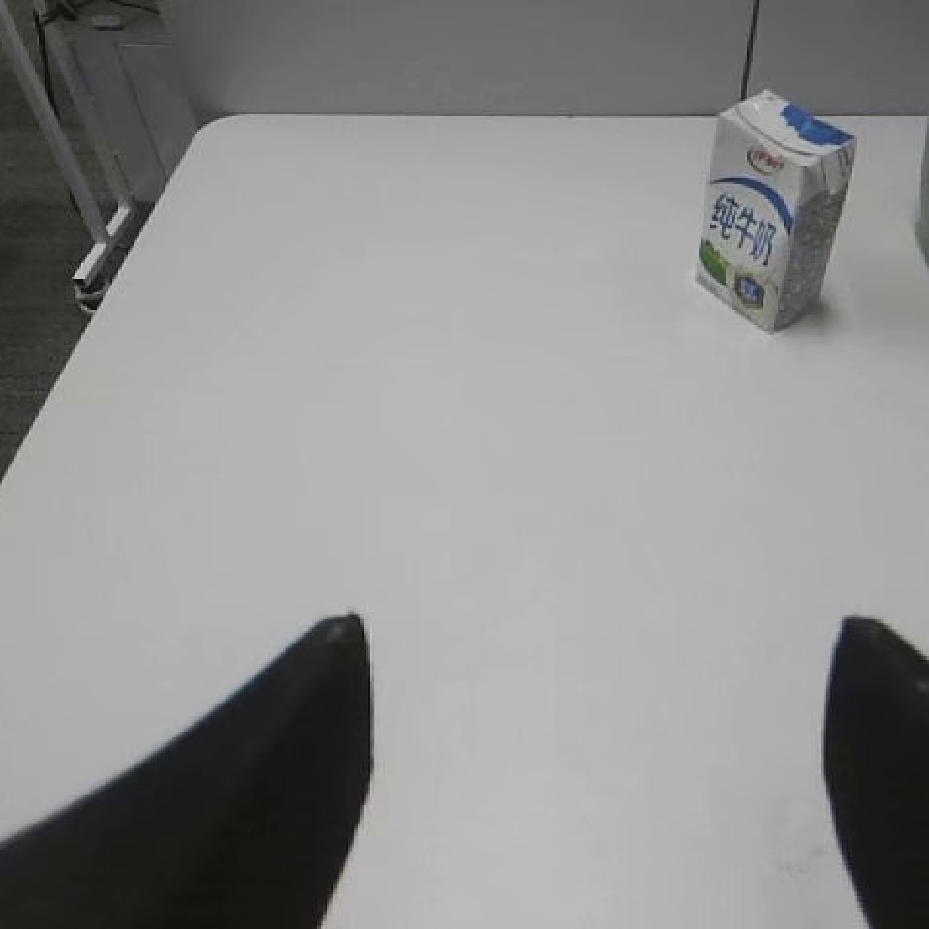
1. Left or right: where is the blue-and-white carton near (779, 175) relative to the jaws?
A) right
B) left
A
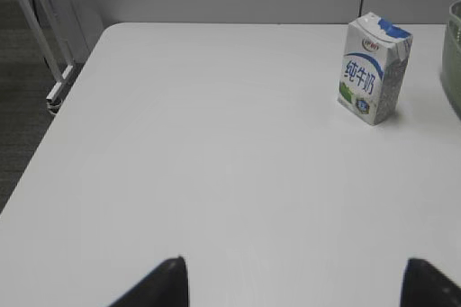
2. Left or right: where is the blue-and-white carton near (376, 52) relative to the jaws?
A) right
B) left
A
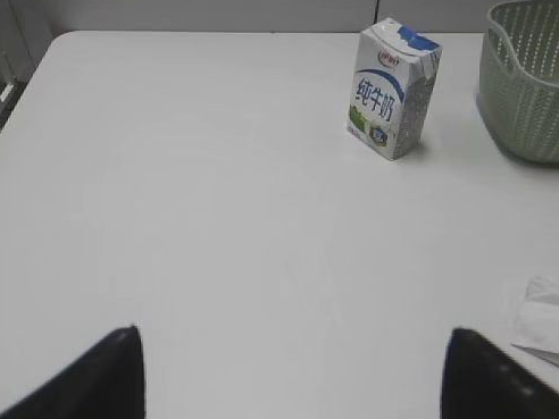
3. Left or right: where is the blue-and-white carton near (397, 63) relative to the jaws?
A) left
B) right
B
